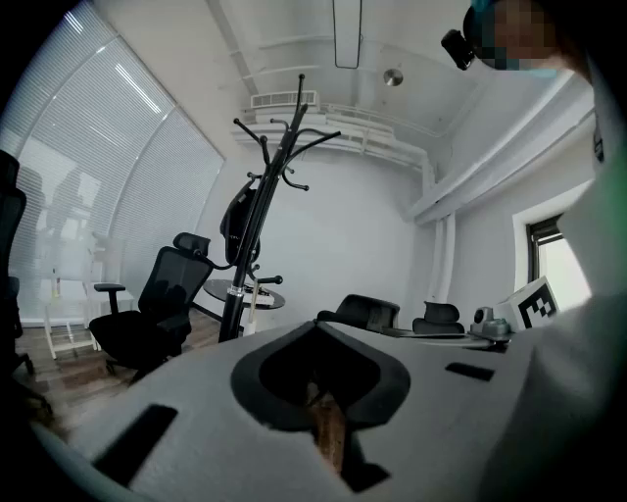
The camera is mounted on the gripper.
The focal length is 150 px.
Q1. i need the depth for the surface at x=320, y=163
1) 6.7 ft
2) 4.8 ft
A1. 1

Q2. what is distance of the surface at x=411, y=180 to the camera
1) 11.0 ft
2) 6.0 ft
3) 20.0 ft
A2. 2

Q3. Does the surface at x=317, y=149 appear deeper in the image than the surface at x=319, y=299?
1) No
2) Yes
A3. 2

